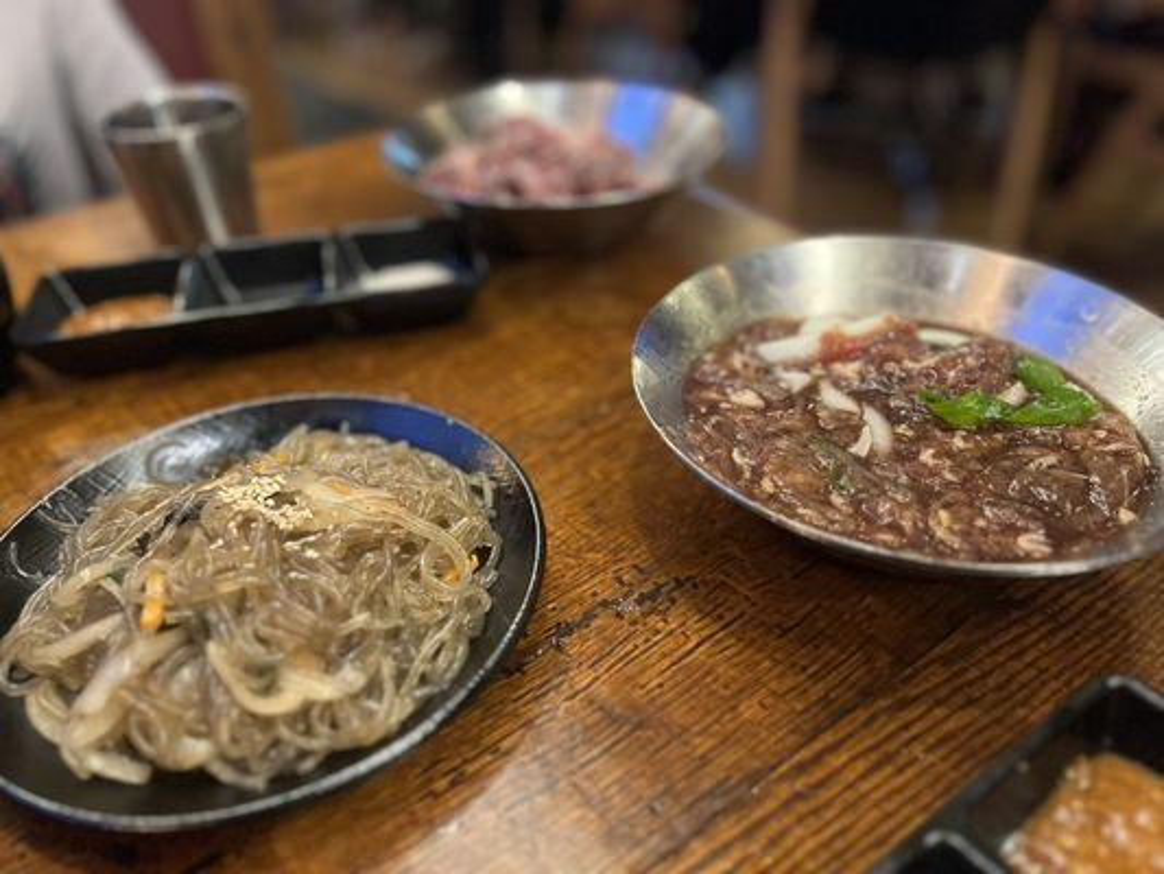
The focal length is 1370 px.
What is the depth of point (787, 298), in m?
0.575
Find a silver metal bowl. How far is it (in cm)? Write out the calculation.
Location: (575, 105)
Endpoints: (392, 162), (719, 149)
Span in the image = √((719 − 392)² + (162 − 149)²) = 327 px
Actual span ≈ 17.9 cm
Depth = focal length × actual span / span in the image = 1370 × 17.9 / 327 = 75.0 cm
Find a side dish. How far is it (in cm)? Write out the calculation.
Location: (916, 438)
Endpoints: (684, 390), (1147, 490)
Span in the image = √((1147 − 684)² + (490 − 390)²) = 474 px
Actual span ≈ 17.1 cm
Depth = focal length × actual span / span in the image = 1370 × 17.1 / 474 = 49.4 cm
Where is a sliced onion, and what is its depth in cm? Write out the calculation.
Location: (287, 684)
Endpoints: (219, 678), (357, 691)
Span in the image = √((357 − 219)² + (691 − 678)²) = 139 px
Actual span ≈ 4.3 cm
Depth = focal length × actual span / span in the image = 1370 × 4.3 / 139 = 42.4 cm
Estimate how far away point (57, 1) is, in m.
0.869
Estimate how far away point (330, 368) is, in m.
0.619
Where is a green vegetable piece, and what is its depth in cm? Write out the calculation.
Location: (966, 407)
Endpoints: (918, 396), (1012, 411)
Span in the image = √((1012 − 918)² + (411 − 396)²) = 95 px
Actual span ≈ 3.4 cm
Depth = focal length × actual span / span in the image = 1370 × 3.4 / 95 = 49.0 cm
